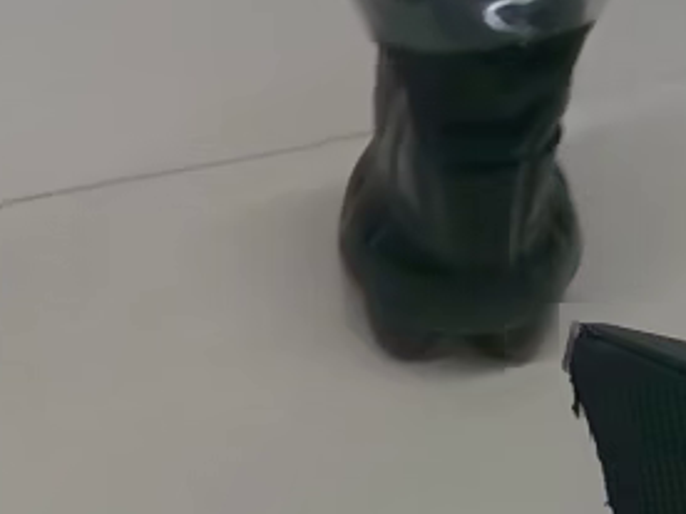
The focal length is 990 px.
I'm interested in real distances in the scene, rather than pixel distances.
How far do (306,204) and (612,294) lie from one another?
85mm

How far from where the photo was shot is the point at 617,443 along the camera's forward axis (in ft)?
0.325

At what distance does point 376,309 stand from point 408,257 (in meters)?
0.017

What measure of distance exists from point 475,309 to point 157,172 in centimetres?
12.2

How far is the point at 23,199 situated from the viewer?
29.3 centimetres

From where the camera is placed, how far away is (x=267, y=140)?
1.034 ft

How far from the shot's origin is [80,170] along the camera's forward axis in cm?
30.3

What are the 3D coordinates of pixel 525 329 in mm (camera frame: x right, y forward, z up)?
(42, 240, -17)

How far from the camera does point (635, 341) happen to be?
0.098 m

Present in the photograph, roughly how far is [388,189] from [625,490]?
0.441 feet

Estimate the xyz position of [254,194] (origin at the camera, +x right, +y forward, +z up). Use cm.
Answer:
(-2.7, 29.1, 1.8)

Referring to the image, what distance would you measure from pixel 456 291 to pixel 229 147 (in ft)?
0.376

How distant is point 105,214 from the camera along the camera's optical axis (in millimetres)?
284

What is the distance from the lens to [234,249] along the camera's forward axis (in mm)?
270

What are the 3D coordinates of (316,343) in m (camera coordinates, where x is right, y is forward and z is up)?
(-0.007, 0.241, -0.021)

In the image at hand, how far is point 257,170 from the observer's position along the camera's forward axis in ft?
0.987

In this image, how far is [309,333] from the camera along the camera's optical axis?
0.799 feet

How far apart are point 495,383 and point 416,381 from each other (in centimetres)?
1.8
